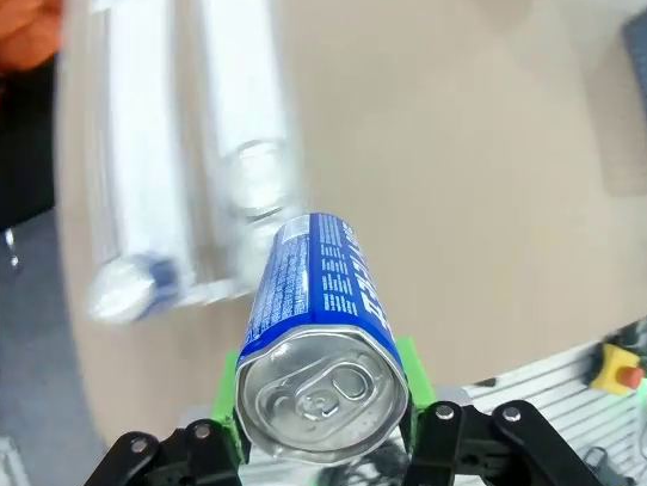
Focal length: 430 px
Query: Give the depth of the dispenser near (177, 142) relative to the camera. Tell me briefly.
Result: Looking through the camera, the dispenser near (177, 142) is about 437 millimetres away.
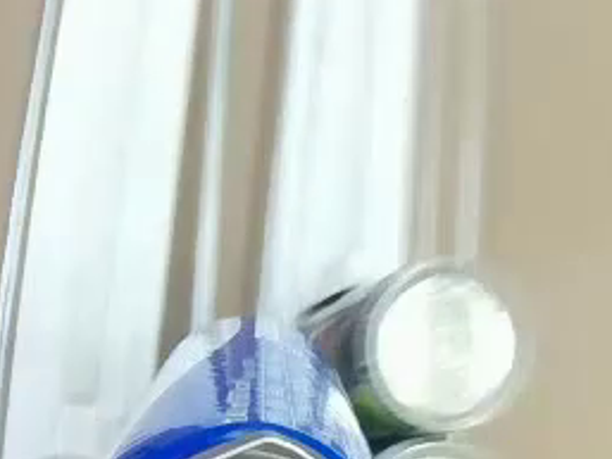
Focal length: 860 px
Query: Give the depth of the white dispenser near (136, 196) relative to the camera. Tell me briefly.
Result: Looking through the camera, the white dispenser near (136, 196) is about 400 millimetres away.
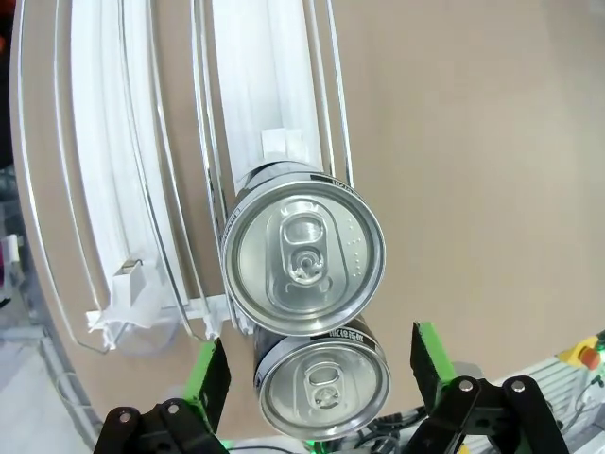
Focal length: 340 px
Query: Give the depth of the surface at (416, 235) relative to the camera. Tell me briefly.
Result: Looking through the camera, the surface at (416, 235) is about 277 millimetres away.
